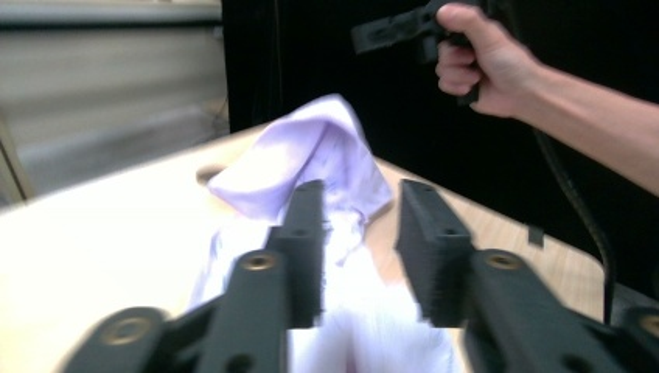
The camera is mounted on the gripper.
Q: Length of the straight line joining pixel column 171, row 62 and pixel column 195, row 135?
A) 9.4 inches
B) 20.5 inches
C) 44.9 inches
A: B
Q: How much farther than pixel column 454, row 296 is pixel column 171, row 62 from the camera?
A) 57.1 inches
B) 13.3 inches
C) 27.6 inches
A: A
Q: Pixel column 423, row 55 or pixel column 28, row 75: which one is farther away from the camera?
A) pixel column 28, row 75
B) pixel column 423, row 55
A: A
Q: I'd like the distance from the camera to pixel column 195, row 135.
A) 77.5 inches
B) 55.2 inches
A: A
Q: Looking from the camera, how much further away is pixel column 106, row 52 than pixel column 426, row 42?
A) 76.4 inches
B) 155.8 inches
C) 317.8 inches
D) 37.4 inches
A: D
